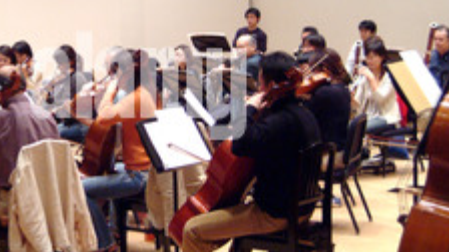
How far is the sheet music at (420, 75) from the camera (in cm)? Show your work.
Opposite edges: (416, 50), (427, 108)
Real size ~ 39.7 cm
Size in the image = sqrt((427 - 416)**2 + (108 - 50)**2) = 59 px
Focal length ~ 860 px
Distance from the camera = focal length * real size / size in the image = 860 * 39.7 / 59 = 578.7 cm
